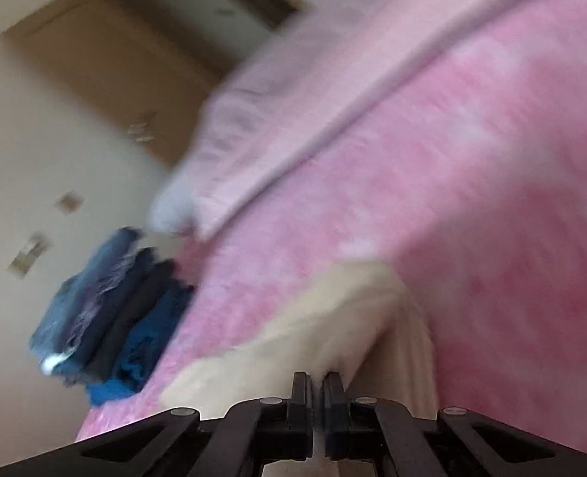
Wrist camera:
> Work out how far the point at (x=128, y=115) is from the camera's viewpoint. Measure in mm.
1726 mm
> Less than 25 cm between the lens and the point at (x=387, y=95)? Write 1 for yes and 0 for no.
0
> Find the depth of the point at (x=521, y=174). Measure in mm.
236 mm
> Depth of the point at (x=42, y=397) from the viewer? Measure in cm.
127.4 cm
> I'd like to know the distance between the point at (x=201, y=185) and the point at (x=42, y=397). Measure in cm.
120.8 cm
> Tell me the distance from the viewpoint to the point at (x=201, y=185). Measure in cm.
73.6 cm
